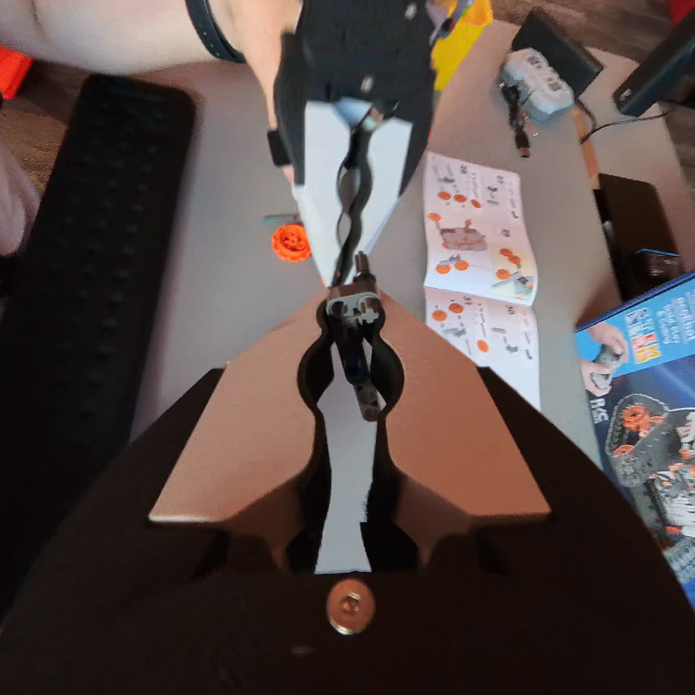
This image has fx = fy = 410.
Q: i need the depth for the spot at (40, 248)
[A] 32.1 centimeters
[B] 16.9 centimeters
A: A
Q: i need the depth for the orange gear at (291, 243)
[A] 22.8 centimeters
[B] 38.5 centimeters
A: B
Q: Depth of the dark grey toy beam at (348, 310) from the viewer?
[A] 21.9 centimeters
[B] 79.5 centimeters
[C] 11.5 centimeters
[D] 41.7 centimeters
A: C
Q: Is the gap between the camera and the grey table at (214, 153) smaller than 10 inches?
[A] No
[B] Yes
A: A
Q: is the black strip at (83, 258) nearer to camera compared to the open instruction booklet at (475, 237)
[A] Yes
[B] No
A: A
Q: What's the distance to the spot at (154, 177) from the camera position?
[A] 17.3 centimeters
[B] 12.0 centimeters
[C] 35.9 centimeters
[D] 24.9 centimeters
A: C
